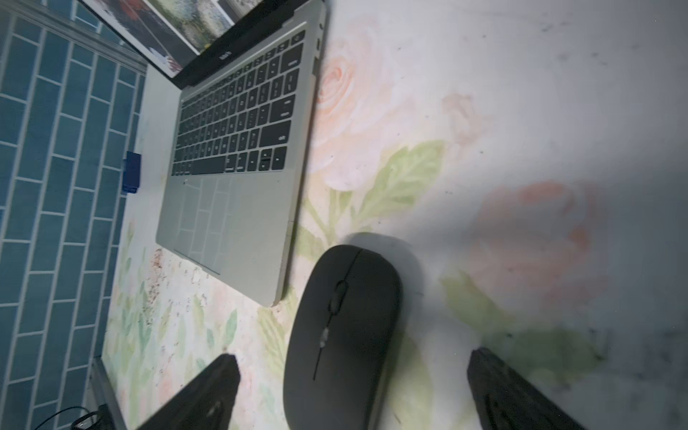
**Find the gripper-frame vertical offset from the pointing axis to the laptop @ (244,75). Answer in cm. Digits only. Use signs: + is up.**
10.3

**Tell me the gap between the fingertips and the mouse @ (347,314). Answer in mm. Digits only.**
19

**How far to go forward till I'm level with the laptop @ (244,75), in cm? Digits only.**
21.0

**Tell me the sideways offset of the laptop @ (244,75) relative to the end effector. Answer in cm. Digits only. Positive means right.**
-10.4

